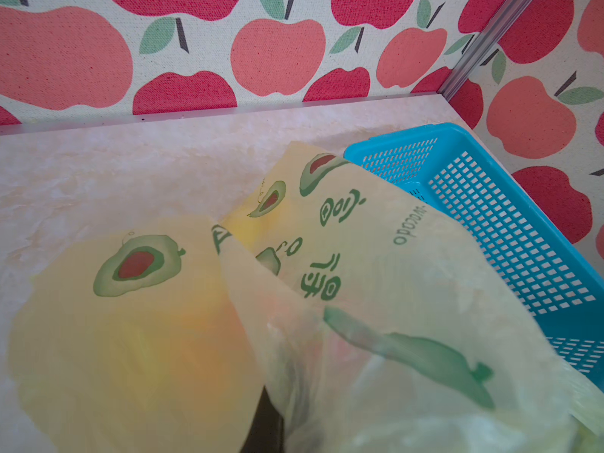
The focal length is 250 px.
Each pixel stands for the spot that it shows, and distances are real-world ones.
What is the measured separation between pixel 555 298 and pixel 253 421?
1.671 ft

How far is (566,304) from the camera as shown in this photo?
39.0 cm

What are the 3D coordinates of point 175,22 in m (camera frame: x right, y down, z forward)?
(-0.182, -0.274, 0.348)

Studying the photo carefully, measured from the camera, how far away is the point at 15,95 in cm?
32.6

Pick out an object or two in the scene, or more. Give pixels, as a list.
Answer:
- plastic bag [378,273]

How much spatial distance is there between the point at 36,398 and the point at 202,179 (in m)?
0.284

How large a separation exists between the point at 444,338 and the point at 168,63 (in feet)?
1.582

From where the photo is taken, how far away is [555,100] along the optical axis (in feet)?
1.895

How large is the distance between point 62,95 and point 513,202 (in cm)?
70.1

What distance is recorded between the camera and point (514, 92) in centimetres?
63.4

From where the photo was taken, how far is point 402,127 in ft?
1.941

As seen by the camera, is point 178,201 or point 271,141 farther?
point 271,141

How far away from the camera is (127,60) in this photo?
1.164 ft

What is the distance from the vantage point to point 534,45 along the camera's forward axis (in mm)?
584

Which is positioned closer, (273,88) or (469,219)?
(469,219)

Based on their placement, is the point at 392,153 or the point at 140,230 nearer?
the point at 140,230

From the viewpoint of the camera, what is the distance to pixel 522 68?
61.1 centimetres

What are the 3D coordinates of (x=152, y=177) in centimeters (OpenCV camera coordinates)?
(-22.0, -6.7, 35.7)
